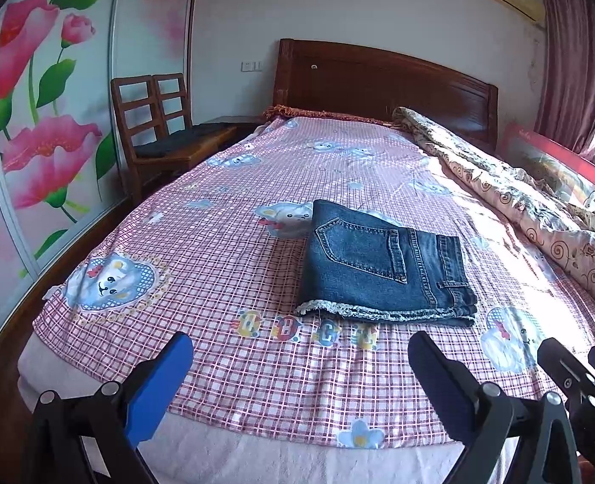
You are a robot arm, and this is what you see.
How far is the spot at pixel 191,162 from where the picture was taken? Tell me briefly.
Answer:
Estimated at 104 centimeters.
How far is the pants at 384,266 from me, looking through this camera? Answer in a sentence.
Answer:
The pants at 384,266 sit about 36 centimeters away.
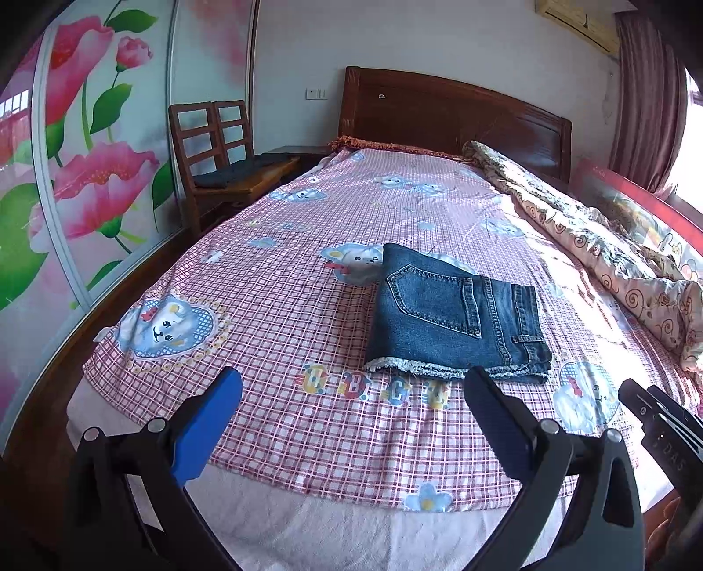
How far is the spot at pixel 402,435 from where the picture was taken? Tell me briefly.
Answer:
Estimated at 25 centimeters.
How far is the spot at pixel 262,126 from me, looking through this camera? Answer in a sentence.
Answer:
The spot at pixel 262,126 sits about 184 centimeters away.
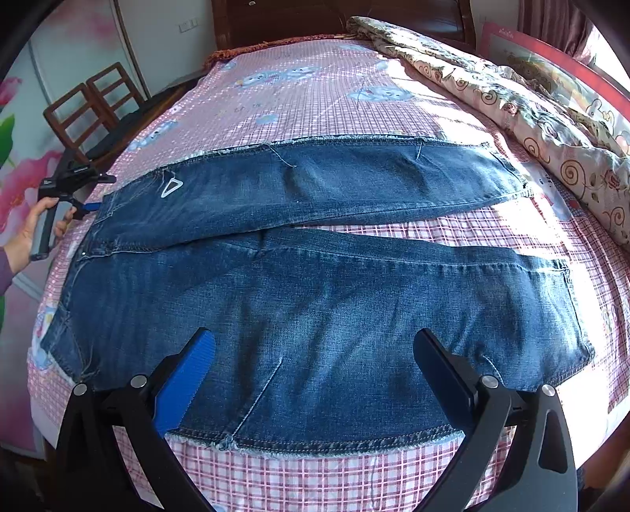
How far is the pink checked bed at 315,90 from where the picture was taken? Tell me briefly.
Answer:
Estimated at 52 centimeters.
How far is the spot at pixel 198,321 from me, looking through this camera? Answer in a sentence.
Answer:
The spot at pixel 198,321 sits about 21 centimeters away.
